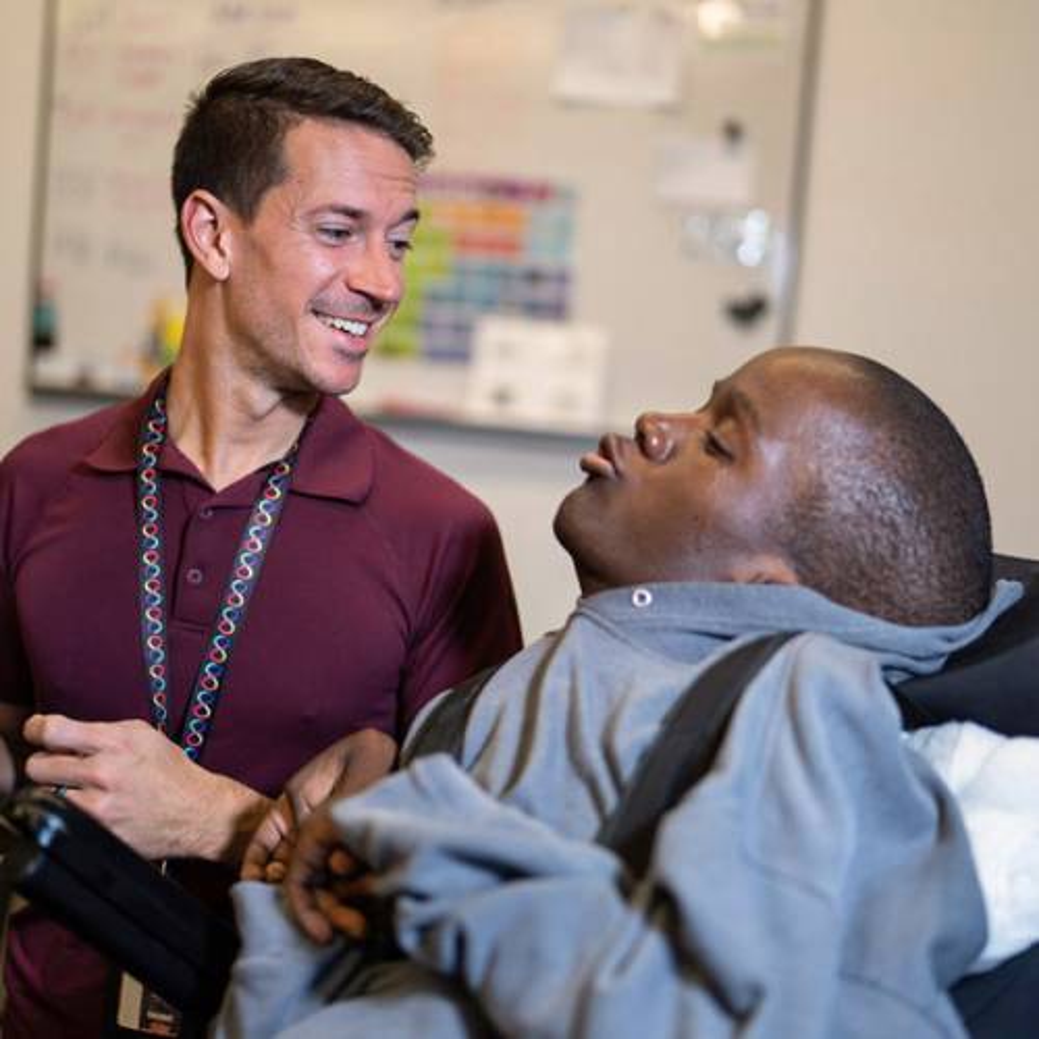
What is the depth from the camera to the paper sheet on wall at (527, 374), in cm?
282.0
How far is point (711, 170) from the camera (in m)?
2.758
